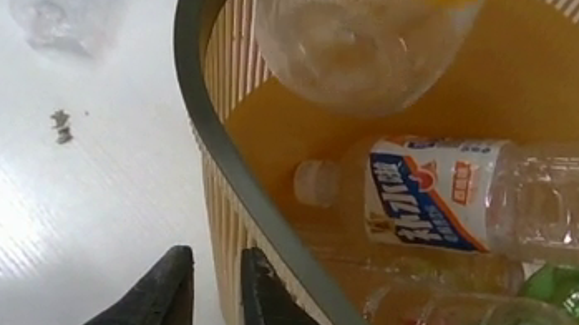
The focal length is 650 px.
The lateral offset of the white-capped bottle located at (541, 201) from the gripper fingertips is sixteen centimetres right.
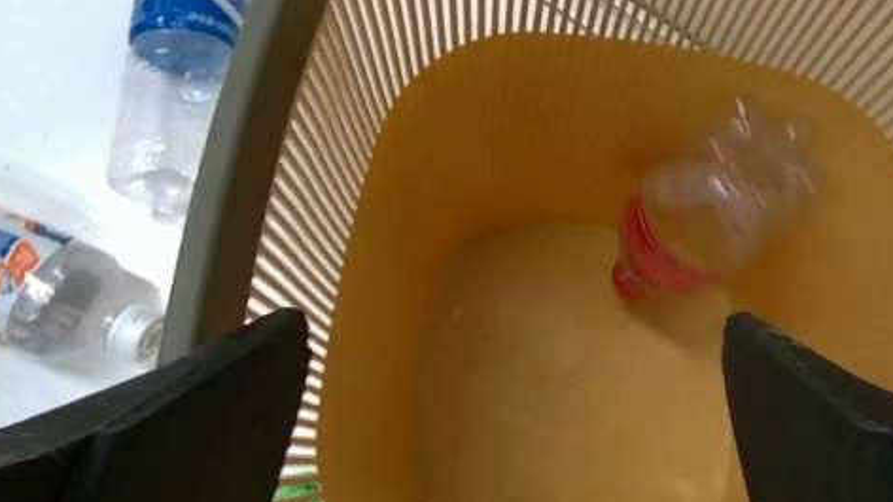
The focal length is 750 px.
The lateral offset of the blue-labelled bottle located at (190, 2) from the gripper fingertips is twenty-one centimetres left.
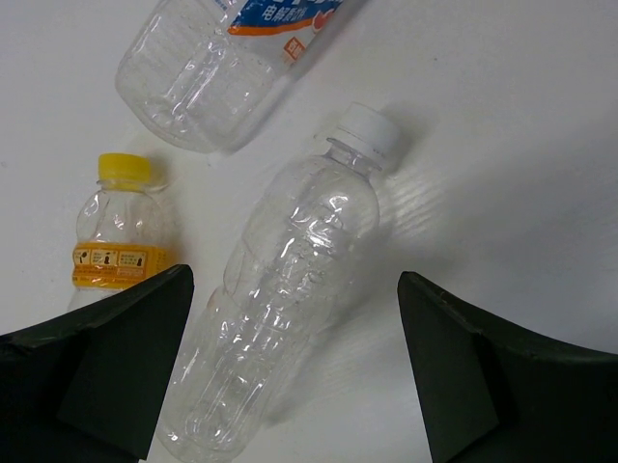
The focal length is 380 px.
The lateral offset of the white cap from the gripper fingertips is three centimetres right.
